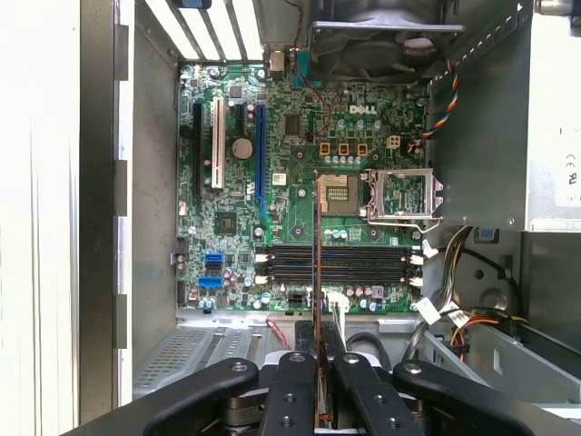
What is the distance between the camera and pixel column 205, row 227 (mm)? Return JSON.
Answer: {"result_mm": 357}
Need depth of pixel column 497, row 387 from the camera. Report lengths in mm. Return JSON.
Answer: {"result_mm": 304}
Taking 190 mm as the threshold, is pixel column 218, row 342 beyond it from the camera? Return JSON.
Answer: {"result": true}
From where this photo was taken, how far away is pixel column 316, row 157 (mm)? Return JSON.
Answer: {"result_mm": 355}
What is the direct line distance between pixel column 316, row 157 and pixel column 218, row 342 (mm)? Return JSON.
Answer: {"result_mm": 198}
